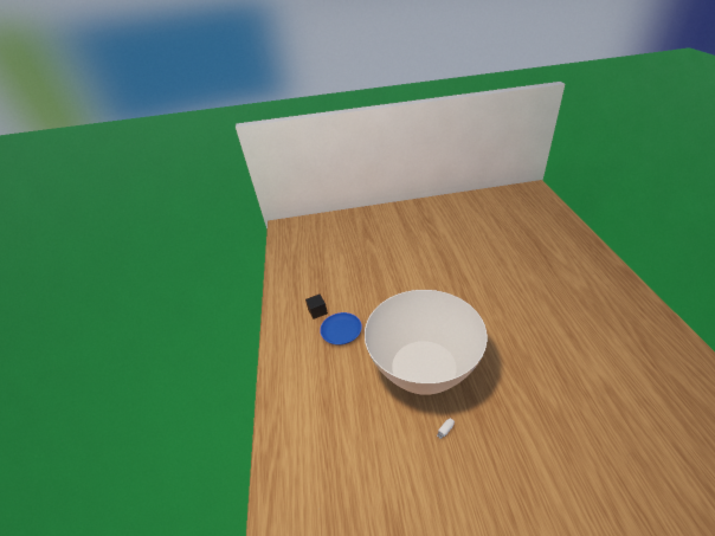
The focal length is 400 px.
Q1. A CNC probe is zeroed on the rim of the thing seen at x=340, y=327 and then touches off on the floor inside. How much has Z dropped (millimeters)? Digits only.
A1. 8

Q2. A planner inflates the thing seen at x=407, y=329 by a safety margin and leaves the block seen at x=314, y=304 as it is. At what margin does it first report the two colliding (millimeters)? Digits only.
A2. 130

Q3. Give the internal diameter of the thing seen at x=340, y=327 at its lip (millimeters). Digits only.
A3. 68

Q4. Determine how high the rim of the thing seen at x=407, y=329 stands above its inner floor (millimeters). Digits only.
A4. 83

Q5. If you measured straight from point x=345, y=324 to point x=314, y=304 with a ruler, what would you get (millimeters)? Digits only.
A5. 65

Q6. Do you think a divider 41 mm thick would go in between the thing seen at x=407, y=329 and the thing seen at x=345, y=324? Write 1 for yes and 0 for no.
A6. 1

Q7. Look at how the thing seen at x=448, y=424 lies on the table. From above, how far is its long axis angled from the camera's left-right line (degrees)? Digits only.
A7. 46

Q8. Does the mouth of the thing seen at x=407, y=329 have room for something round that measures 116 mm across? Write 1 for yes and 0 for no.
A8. 1

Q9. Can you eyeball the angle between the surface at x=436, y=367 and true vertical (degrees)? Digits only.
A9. 90

